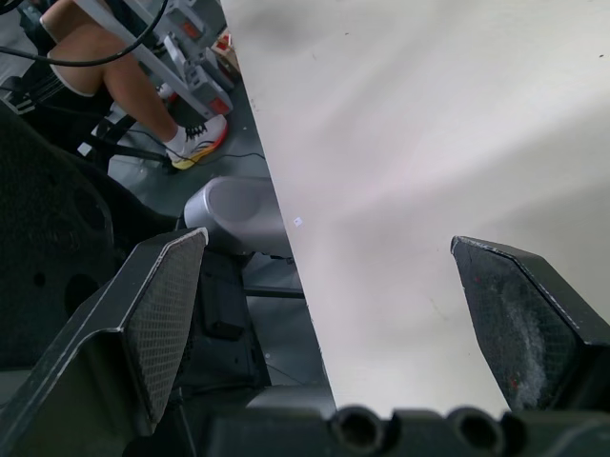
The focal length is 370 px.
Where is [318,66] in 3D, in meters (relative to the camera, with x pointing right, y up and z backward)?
(0.009, 0.096, -0.220)

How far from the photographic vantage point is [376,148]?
178mm

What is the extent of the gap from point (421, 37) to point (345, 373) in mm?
163

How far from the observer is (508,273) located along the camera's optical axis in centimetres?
7.6

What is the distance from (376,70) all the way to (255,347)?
0.883 feet

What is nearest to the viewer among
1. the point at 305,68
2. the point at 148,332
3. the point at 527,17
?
the point at 148,332

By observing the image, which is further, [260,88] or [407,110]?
[260,88]

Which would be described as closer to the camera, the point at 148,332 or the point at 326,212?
the point at 148,332

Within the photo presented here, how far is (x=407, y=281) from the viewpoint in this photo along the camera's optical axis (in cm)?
14.6

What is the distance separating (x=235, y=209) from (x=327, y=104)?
23.2 cm

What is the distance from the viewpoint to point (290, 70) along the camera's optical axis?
0.763 ft

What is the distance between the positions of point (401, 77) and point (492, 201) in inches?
3.21

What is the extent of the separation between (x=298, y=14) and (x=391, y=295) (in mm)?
200

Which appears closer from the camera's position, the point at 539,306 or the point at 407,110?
the point at 539,306

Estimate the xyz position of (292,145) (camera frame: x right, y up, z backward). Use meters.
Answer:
(-0.006, 0.047, -0.211)

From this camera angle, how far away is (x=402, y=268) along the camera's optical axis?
150 millimetres

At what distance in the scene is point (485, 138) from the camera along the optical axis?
0.15 m

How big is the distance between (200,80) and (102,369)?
1470 millimetres

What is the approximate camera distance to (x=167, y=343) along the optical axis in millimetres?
75

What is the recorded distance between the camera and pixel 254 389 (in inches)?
13.17

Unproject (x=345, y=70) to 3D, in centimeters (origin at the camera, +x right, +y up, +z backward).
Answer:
(2.3, 8.8, -20.6)

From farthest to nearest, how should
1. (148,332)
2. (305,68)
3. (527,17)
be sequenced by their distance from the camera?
1. (305,68)
2. (527,17)
3. (148,332)

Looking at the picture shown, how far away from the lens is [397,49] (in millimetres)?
191
